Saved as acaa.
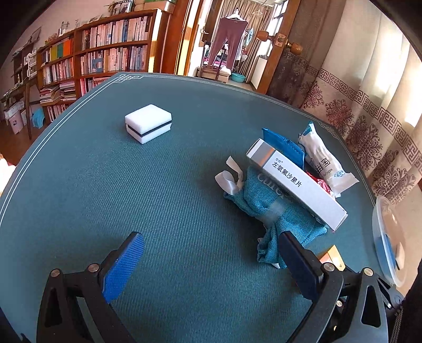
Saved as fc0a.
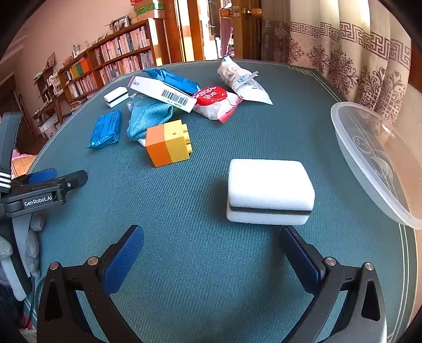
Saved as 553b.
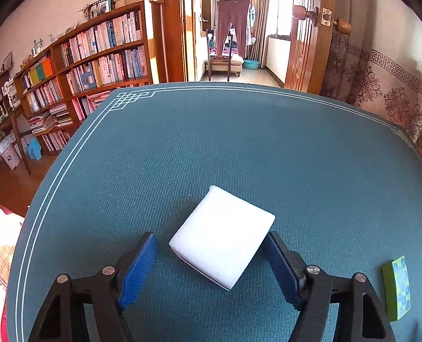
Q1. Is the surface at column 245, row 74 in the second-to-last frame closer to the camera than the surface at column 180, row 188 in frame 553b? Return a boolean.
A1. False

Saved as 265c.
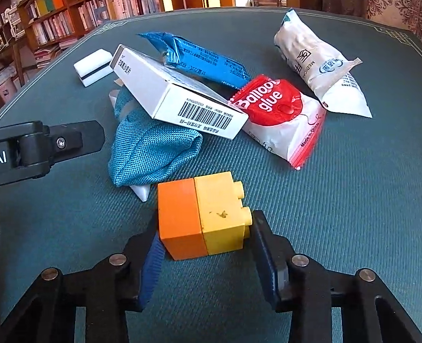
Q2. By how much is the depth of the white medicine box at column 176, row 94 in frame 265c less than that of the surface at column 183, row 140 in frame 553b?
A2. 8.8cm.

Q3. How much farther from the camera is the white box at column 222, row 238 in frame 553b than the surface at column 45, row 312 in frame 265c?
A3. 4.4cm.

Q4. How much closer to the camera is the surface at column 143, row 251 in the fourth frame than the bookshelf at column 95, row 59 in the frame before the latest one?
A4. 74.8cm.

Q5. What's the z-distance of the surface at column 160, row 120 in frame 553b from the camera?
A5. 22.2cm.

